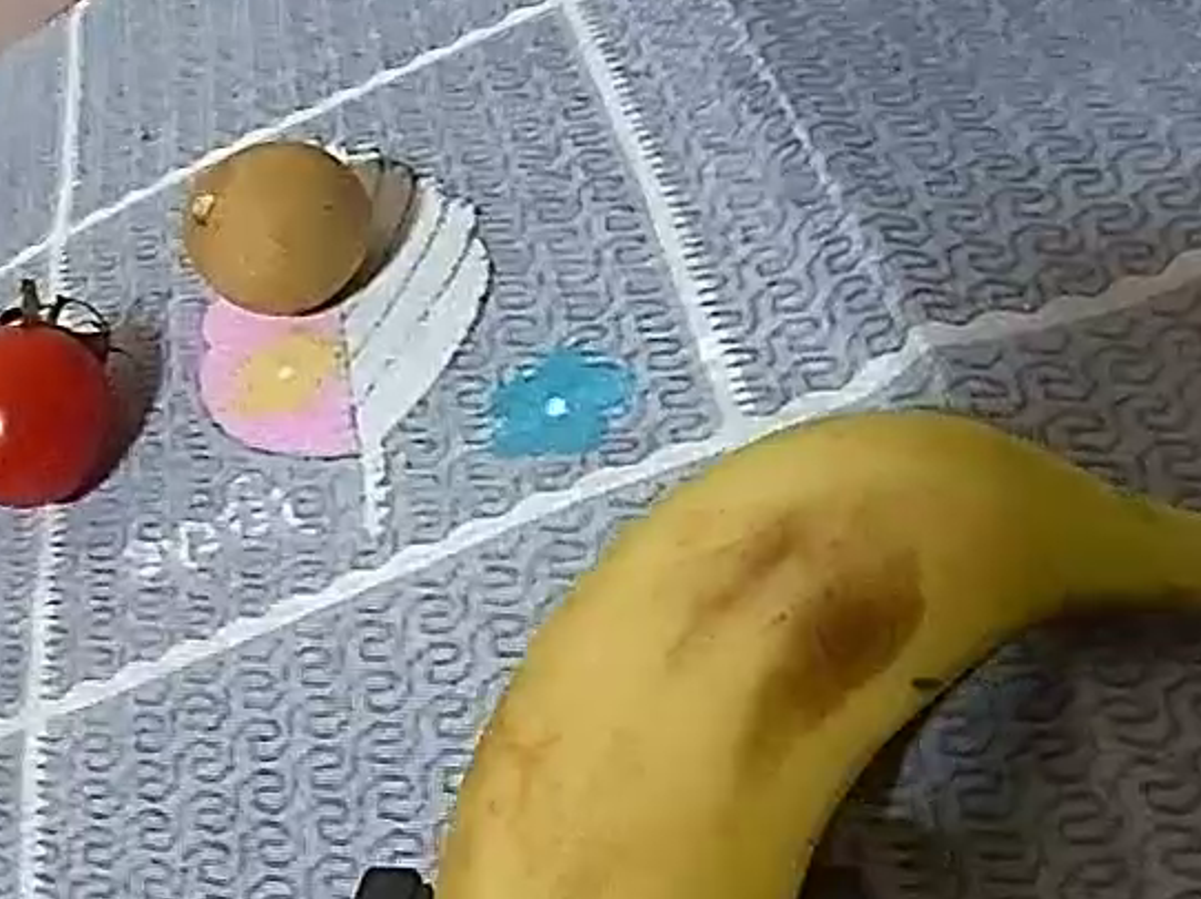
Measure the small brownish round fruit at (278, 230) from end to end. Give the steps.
Real size ≈ 2.6 cm
Edges: (278, 142), (278, 315)
Apparent size = 315 − 142 = 173 px
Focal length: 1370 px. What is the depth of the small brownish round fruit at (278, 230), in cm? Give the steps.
Distance from the camera = focal length × real size ÷ apparent size = 1370 × 2.6 ÷ 173 = 20.6 cm
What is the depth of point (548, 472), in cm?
17.1
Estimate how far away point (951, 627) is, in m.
0.122
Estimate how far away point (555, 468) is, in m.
0.171
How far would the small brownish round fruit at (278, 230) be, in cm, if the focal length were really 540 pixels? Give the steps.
Distance from the camera = focal length × real size ÷ apparent size = 540 × 2.6 ÷ 173 = 8.1 cm
